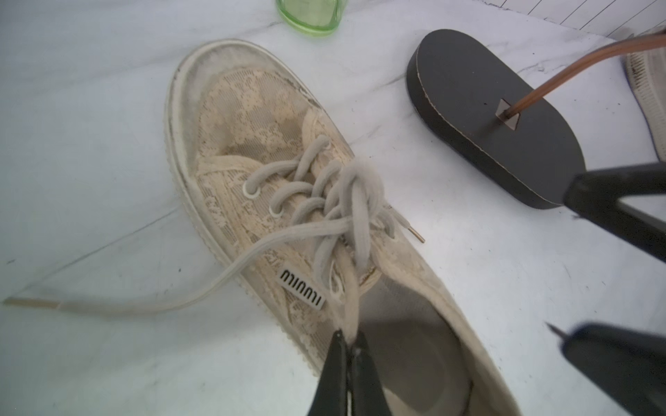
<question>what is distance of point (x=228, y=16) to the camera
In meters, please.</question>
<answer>0.179</answer>
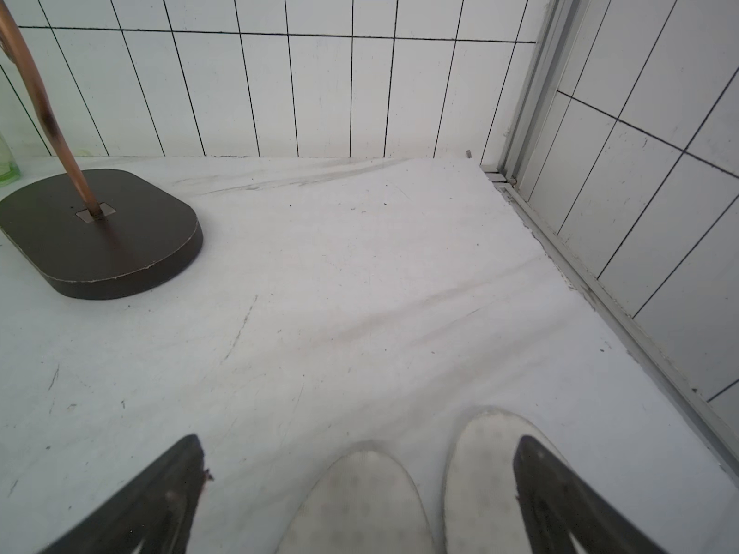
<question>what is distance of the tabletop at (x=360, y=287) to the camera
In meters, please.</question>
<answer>0.262</answer>
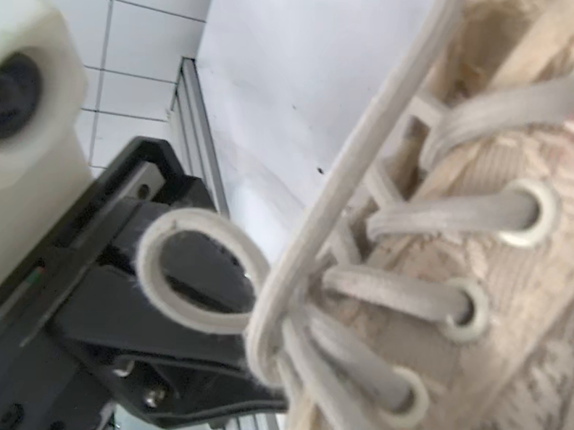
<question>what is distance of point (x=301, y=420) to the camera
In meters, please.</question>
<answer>0.074</answer>
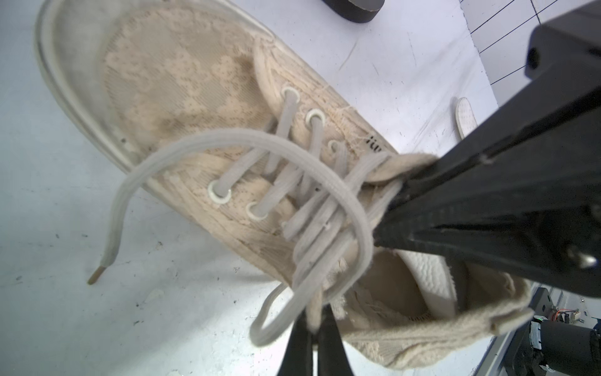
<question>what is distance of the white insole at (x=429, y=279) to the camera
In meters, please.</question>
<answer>0.092</answer>
